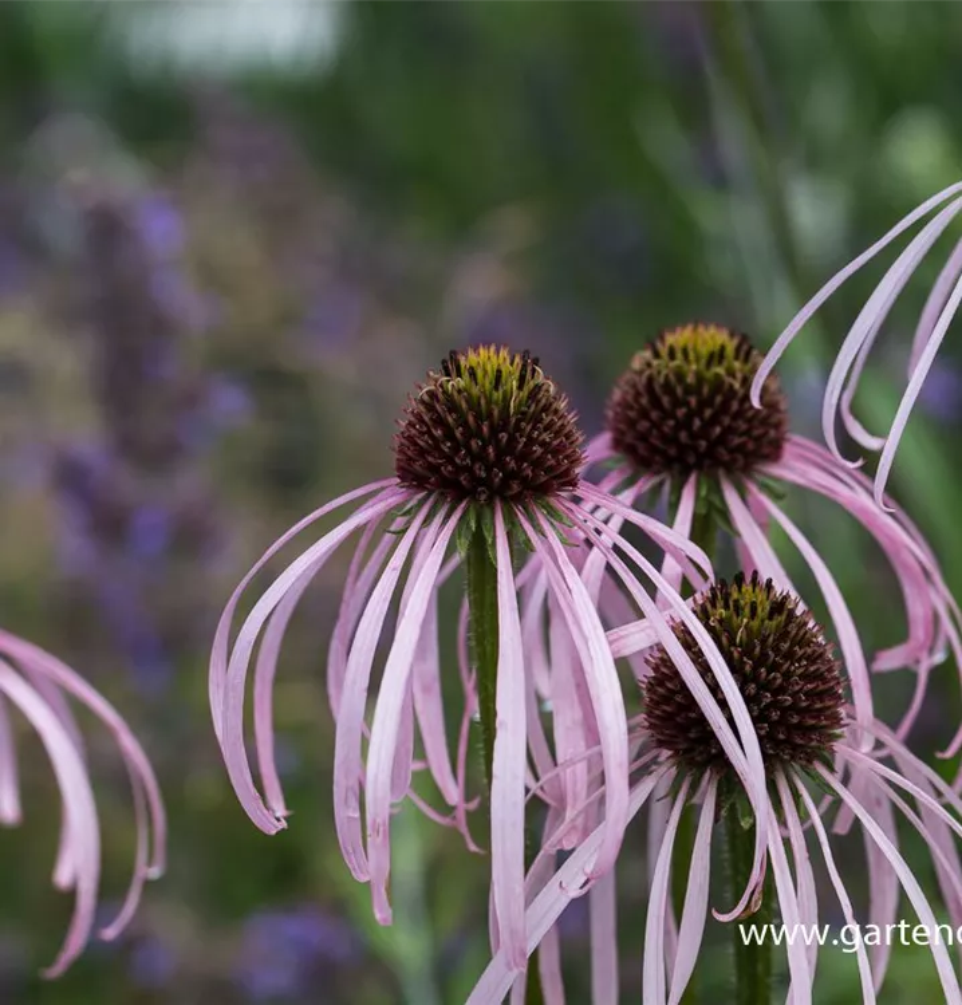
From the camera's point of view, is the drooping pink petal at (507, 760) or the green flower stem at (484, 637) farther away?
[A] the drooping pink petal [B] the green flower stem
Answer:
B
Planning a pinch grasp on the spiky seed cone at (760, 673): how wide is it?
[A] 1.6 cm [B] 2.7 cm
Answer:
B
How wide do my fingers need to spread to hold the green flower stem at (484, 637)?
Answer:
0.3 cm
What is the longest dimension of the drooping pink petal at (507, 760)?
[A] 12.1 cm [B] 5.7 cm
Answer:
B
What's the range from the camera to the spiky seed cone at (760, 673)?
[A] 58.4 cm [B] 111.0 cm [C] 30.7 cm
Answer:
C
